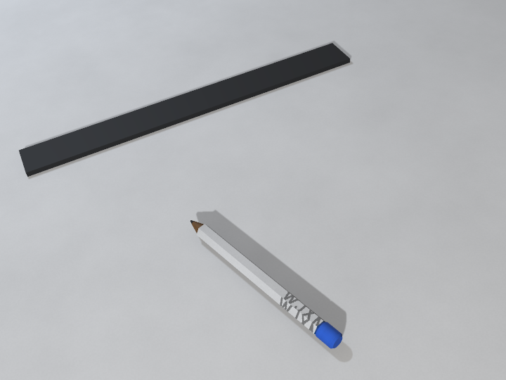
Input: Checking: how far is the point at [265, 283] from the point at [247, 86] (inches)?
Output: about 6.3 inches
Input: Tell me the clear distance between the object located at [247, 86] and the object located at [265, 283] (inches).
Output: about 3.3 inches
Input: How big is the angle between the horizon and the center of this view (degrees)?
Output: about 45 deg
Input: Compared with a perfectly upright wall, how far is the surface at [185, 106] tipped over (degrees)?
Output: about 90 deg
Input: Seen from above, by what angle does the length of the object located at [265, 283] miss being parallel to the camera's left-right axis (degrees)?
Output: about 47 deg
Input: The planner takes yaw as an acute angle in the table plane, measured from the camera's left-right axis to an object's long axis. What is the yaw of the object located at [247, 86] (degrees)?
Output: about 26 deg
